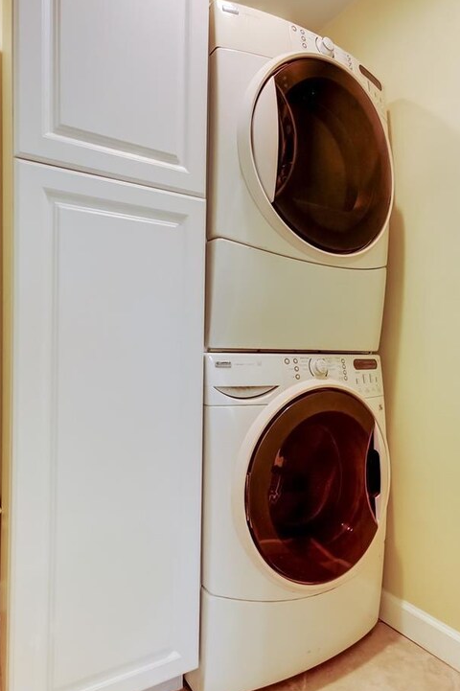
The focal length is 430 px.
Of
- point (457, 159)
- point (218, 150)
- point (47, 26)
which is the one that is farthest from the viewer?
point (457, 159)

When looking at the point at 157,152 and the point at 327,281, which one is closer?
the point at 157,152

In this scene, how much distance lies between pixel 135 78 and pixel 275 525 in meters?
1.18

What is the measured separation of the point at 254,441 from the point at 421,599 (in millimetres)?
861

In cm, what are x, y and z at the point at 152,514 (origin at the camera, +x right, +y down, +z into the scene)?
(-19, 41, 105)

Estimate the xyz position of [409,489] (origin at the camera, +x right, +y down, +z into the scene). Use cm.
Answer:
(61, 49, 146)

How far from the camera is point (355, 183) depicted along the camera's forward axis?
131 cm

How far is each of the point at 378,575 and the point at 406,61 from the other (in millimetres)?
1747

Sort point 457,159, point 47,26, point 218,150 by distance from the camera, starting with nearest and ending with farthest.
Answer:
1. point 47,26
2. point 218,150
3. point 457,159

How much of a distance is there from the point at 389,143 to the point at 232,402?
107cm

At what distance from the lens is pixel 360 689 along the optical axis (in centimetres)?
120

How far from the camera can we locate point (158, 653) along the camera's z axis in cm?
106

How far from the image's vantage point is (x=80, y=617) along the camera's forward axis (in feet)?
3.14

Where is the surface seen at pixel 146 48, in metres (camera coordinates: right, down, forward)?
(-0.20, -0.71, 1.03)

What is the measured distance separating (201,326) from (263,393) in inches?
9.8

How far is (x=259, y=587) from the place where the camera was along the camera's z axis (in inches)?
44.9

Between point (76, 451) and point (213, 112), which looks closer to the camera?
point (76, 451)

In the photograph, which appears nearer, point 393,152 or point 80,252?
point 80,252

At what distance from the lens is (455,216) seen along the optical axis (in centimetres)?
135

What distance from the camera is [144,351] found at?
103 cm

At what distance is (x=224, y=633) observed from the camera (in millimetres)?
1110

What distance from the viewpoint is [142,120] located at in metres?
1.03

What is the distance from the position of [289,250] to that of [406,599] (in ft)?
4.04
